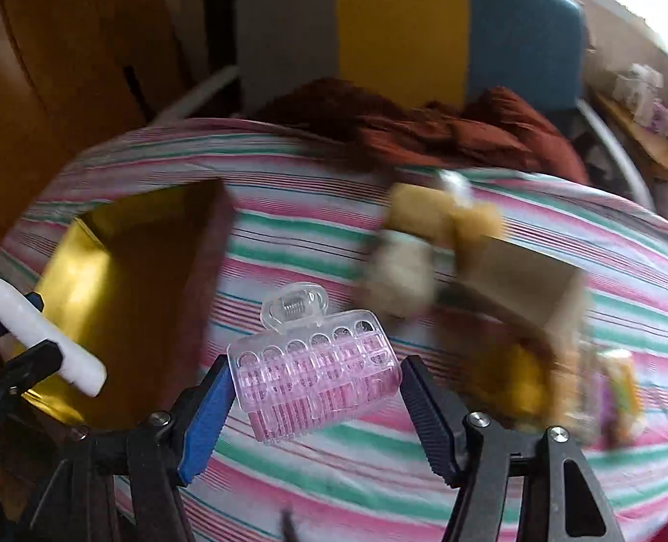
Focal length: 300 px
[request] Which one's nearer, the spot at pixel (x=309, y=31) or the pink hair clip at (x=320, y=367)?
[reply] pink hair clip at (x=320, y=367)
[request] Quick one: depth of the spot at pixel (x=545, y=242) (m)? Number only.
[reply] 0.286
[request] The spot at pixel (x=487, y=260) — depth (m)? Number only.
[reply] 0.216
[request] For the spot at pixel (x=188, y=151) and the gold box at (x=130, y=289), which is farther from the camera?
[reply] spot at pixel (x=188, y=151)
[request] How far back from the lens is the spot at pixel (x=202, y=261) (m)? Number only.
[reply] 0.236
[request] Is the spot at pixel (x=230, y=247) less than 0.6 m away from where the picture was taken?
[reply] yes
